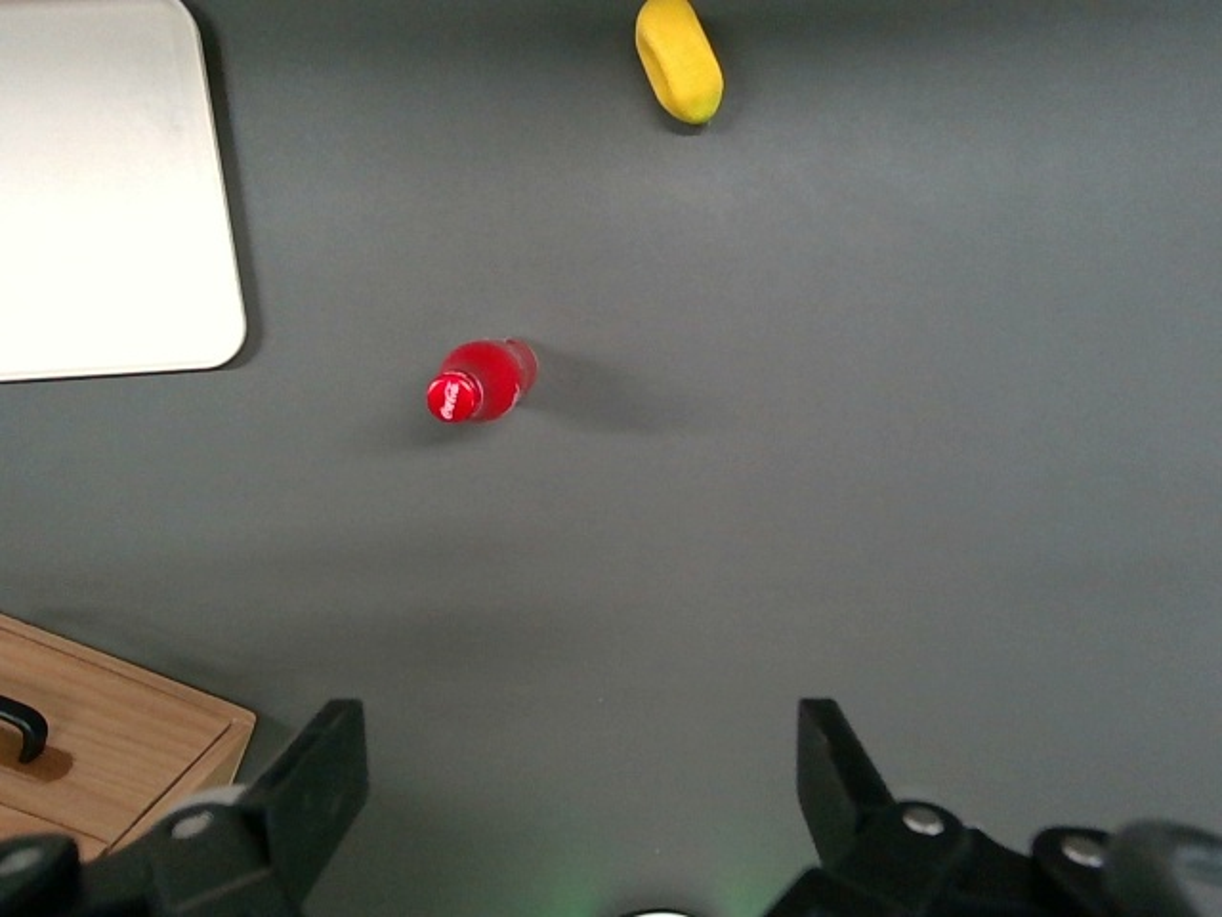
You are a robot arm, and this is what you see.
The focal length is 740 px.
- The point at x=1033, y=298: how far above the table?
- 0.0 cm
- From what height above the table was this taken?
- 59.1 cm
